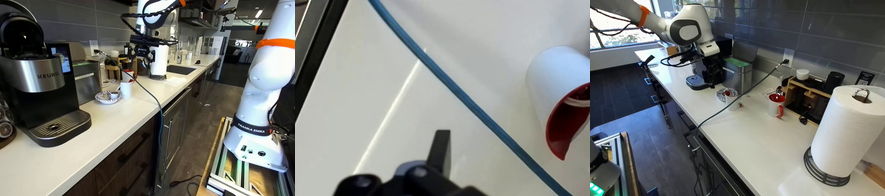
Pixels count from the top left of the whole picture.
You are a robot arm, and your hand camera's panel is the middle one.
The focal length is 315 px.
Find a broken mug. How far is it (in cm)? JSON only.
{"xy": [557, 71], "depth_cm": 29.2}
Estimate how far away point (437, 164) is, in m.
0.12
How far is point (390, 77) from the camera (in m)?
0.35
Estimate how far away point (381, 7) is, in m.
0.28
